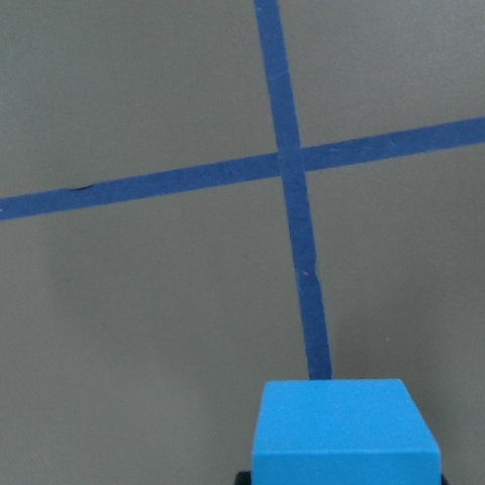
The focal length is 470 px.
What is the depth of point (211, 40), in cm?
19.8
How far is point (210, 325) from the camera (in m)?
0.201
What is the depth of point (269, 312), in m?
0.197
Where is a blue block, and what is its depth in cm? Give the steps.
Pixel: (324, 431)
Endpoints: (256, 432), (430, 432)
Apparent size = 430 − 256 = 174 px
True size ≈ 4.8 cm
Depth = focal length × true size ÷ apparent size = 470 × 4.8 ÷ 174 = 13.0 cm
